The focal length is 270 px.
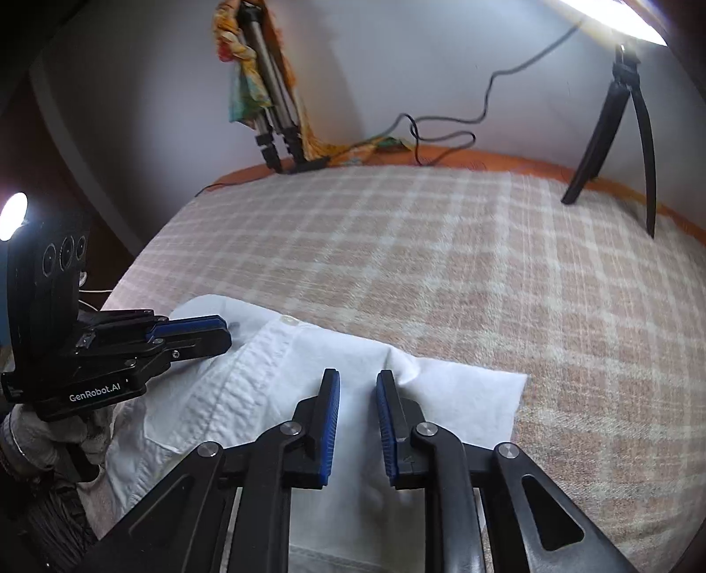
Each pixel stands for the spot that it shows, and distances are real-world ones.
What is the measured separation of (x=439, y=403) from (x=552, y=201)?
0.243 m

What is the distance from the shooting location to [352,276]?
206 mm

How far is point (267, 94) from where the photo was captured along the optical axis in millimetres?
287

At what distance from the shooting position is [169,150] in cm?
52.1

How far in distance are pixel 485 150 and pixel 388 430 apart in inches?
15.07

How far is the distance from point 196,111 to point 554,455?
738 millimetres

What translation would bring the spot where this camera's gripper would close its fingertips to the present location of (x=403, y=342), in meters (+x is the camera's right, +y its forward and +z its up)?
(0.027, 0.031, 0.014)

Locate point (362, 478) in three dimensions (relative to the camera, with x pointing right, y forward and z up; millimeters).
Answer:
(2, 93, -70)

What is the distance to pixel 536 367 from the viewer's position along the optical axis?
129 mm

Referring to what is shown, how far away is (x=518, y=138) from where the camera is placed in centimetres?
26.7

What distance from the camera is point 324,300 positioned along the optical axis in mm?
198

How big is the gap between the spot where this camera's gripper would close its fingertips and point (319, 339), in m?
0.029

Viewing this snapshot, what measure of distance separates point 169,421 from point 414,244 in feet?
0.703

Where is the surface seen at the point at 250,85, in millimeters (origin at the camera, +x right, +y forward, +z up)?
(-149, 268, 310)

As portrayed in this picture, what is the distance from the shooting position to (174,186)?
0.647 m

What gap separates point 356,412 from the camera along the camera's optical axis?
10.9 centimetres

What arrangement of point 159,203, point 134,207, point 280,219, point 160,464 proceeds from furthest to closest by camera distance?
point 134,207
point 159,203
point 280,219
point 160,464

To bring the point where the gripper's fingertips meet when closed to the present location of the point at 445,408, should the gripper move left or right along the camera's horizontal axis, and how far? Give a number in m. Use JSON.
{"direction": "right", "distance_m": 0.037}

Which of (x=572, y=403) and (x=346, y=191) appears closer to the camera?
(x=572, y=403)

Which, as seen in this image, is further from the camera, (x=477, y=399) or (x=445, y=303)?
(x=445, y=303)

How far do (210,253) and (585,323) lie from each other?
377 mm

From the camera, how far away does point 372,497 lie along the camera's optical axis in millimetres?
88

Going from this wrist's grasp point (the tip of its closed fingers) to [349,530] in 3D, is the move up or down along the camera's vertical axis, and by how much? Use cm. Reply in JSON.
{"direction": "down", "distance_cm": 5.5}

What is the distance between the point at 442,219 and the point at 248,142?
44.5cm

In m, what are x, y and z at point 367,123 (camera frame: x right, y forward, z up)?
(0.017, 0.346, 0.275)

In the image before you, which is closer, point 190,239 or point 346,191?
point 346,191

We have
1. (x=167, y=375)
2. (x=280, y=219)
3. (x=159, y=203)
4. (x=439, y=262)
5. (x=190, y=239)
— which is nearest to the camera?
(x=167, y=375)
